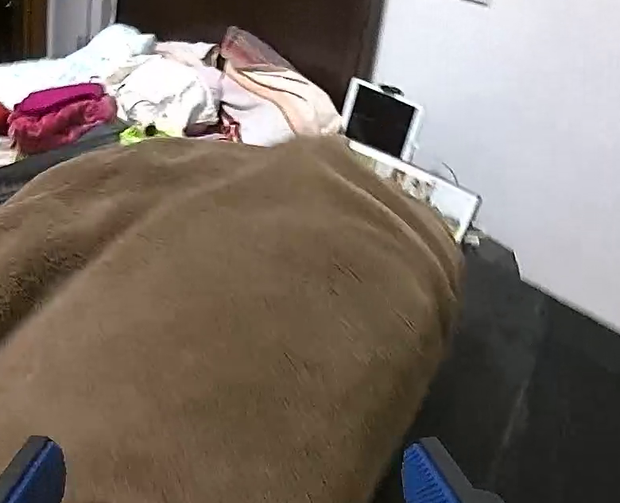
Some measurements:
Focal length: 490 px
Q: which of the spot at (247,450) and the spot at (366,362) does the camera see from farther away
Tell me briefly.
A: The spot at (366,362), I'd say.
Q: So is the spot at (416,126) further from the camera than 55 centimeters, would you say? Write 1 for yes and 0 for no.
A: 1
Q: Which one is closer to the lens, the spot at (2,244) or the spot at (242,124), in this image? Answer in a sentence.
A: That's the spot at (2,244).
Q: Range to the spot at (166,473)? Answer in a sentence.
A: The spot at (166,473) sits about 13.5 centimeters away.
